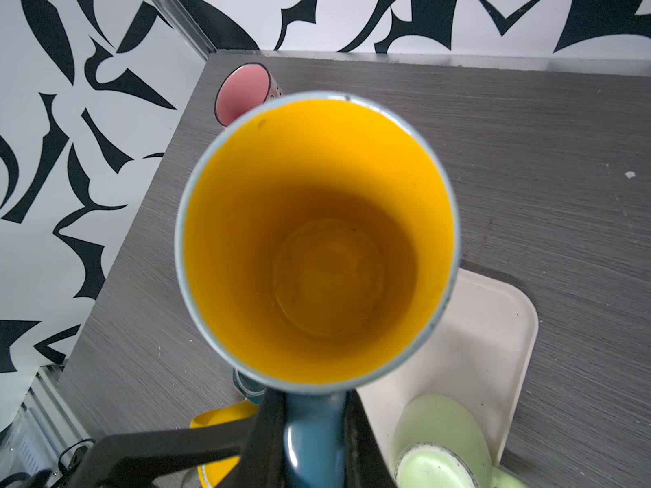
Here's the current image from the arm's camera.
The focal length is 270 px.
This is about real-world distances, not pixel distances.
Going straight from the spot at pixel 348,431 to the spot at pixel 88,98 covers 68.7 cm.
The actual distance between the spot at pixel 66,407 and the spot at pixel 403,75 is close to 78.8 cm.
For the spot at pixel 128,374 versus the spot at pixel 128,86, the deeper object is the spot at pixel 128,86.
